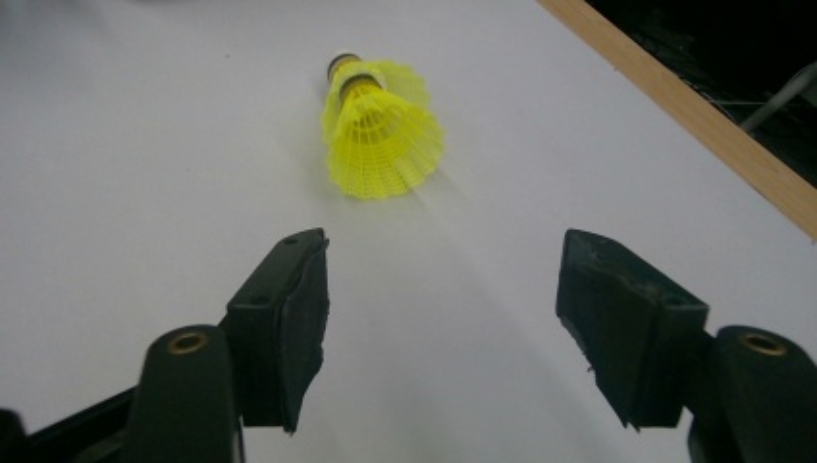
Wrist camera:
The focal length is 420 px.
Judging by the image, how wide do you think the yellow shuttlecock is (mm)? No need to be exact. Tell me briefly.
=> About 69 mm, judging by the image.
